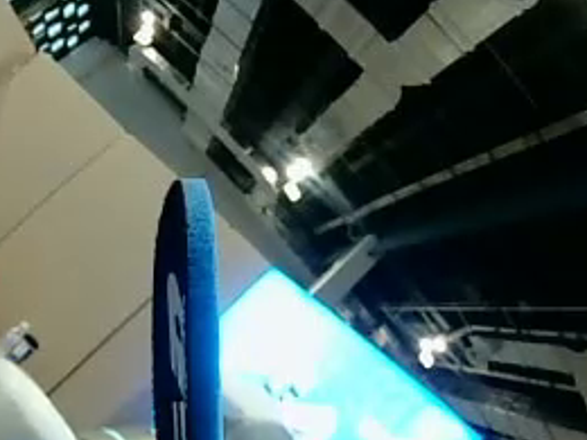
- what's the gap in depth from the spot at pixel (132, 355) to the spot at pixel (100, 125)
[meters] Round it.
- 0.4 m
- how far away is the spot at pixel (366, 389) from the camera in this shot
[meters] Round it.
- 1.5 m
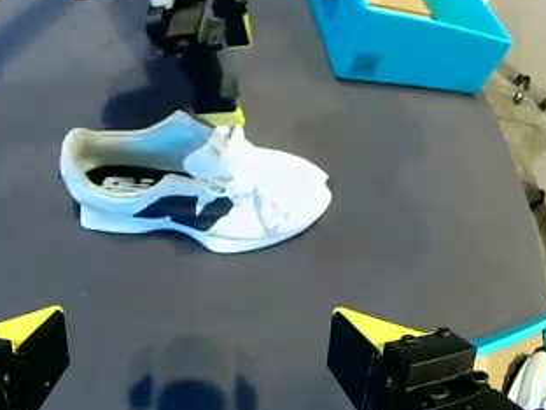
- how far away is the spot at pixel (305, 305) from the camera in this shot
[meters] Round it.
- 0.4 m
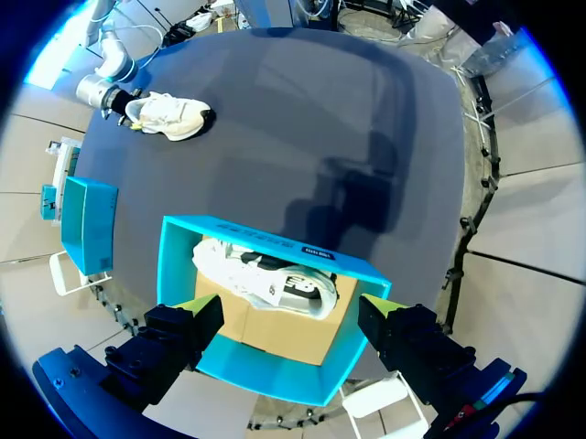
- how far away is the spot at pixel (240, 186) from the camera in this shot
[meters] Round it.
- 0.4 m
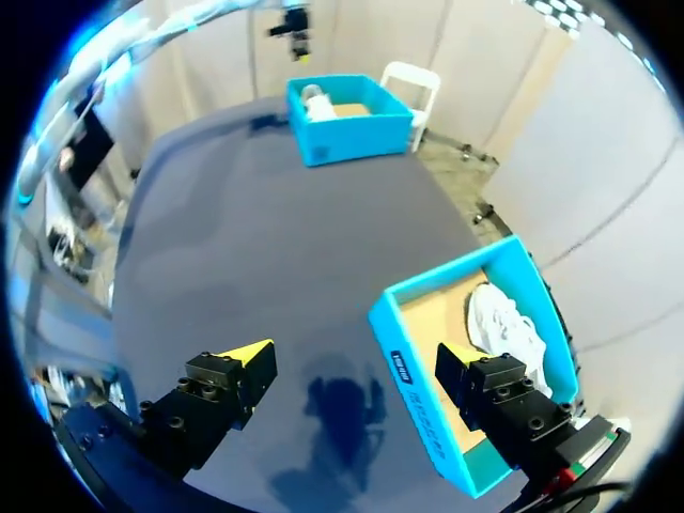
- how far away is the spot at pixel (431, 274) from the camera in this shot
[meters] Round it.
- 0.3 m
